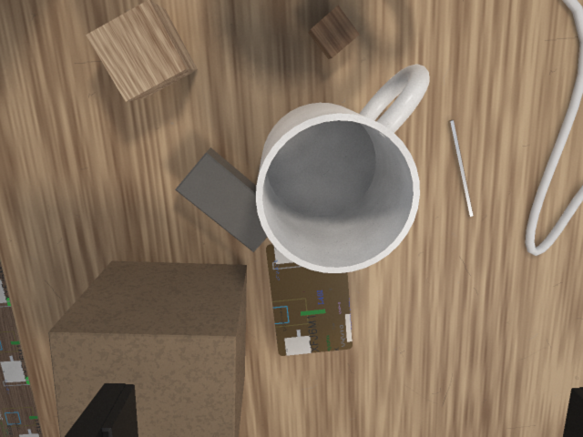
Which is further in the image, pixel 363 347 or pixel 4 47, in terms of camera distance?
pixel 363 347

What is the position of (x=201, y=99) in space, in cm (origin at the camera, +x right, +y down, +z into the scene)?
(-5.5, -7.3, 29.3)

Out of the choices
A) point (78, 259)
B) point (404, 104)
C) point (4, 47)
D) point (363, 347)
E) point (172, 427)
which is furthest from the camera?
point (363, 347)

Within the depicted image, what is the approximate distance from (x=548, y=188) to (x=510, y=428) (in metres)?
0.19

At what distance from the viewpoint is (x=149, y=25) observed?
0.25m

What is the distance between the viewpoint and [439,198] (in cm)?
31.6

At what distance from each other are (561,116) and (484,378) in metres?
0.20

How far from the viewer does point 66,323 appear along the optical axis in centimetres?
24.0

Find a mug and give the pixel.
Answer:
(342, 179)

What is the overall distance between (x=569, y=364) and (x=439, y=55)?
0.25 m

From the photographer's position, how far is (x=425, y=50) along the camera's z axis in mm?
289

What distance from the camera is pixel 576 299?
0.34 meters

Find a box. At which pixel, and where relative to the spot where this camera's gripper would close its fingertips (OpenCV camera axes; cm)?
(158, 346), offset (-8.1, 1.4, 11.6)

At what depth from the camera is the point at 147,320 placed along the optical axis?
246 millimetres

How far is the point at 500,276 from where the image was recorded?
1.095 feet

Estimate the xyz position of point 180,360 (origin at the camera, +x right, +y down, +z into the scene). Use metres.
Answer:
(-0.055, 0.070, 0.237)

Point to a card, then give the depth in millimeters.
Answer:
[308, 307], 335 millimeters

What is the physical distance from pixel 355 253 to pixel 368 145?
0.287ft

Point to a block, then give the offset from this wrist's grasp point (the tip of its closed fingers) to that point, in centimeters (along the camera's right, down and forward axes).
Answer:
(225, 198), offset (-5.5, -6.1, 17.0)

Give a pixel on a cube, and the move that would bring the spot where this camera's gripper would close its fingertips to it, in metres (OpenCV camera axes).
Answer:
(333,33), offset (0.008, -0.152, 0.148)

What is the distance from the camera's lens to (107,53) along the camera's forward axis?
249mm
